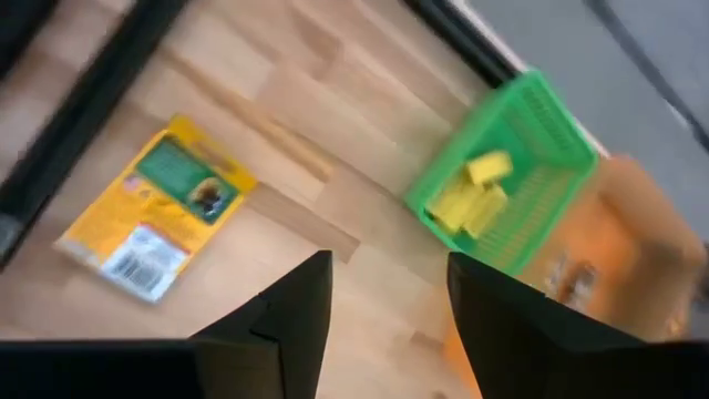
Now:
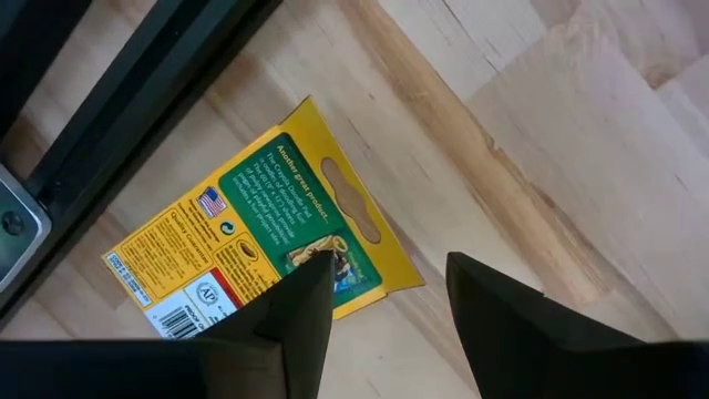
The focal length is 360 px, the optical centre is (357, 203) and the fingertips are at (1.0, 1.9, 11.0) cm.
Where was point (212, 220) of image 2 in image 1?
[134, 192]
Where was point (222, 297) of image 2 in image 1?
[151, 236]
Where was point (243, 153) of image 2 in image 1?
[144, 150]
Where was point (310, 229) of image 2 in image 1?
[196, 178]
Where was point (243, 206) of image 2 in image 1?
[154, 177]
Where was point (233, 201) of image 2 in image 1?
[147, 176]
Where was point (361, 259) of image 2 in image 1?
[226, 184]
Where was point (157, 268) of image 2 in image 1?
[102, 236]
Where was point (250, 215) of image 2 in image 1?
[159, 181]
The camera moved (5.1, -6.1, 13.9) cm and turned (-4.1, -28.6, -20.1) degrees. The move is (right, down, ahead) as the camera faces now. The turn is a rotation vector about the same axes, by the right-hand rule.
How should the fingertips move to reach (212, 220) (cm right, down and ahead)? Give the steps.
Match in image 1: (134, 192)
Lens distortion: small
With the camera's turn undone = (134, 192) rotated by (4.1, 28.6, 20.1) degrees = (351, 133)
Shift in x = 351 - 212 = 139 px
Pixels from centre = 351 - 357 = -6 px
Depth = (focal length · move right - pixels from centre · move ahead) / shift = (360 · 5.1 - (-6) · 13.9) / 139 = (1836 - (-83.4)) / 139 = 1919.4 / 139 = 13.8 cm
Right of the camera = (x - centre x) · depth / focal length = (212 - 357) · 13.8 / 360 = -5.6 cm
Down from the camera = (y - centre y) · depth / focal length = (220 - 203) · 13.8 / 360 = 0.7 cm
From the fingertips = (right, down, depth) - fingertips = (-5.6, 0.7, 13.8) - (1.0, 1.9, 11.0) = (-6.6, -1.2, 2.8) cm
Between the fingers? no
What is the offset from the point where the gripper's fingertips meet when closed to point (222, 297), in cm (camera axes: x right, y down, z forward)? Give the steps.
Match in image 1: (151, 236)
Lens distortion: small
With the camera's turn undone = (151, 236) rotated by (4.1, 28.6, 20.1) degrees = (352, 173)
Shift in x = 352 - 222 = 130 px
Pixels from centre = 352 - 357 = -5 px
Depth = (focal length · move right - pixels from centre · move ahead) / shift = (360 · 5.1 - (-5) · 13.9) / 130 = (1836 - (-69.5)) / 130 = 1905.5 / 130 = 14.7 cm
Right of the camera = (x - centre x) · depth / focal length = (222 - 357) · 14.7 / 360 = -5.5 cm
Down from the camera = (y - centre y) · depth / focal length = (297 - 203) · 14.7 / 360 = 3.8 cm
From the fingertips = (right, down, depth) - fingertips = (-5.5, 3.8, 14.7) - (1.0, 1.9, 11.0) = (-6.5, 1.9, 3.7) cm
Between the fingers? no
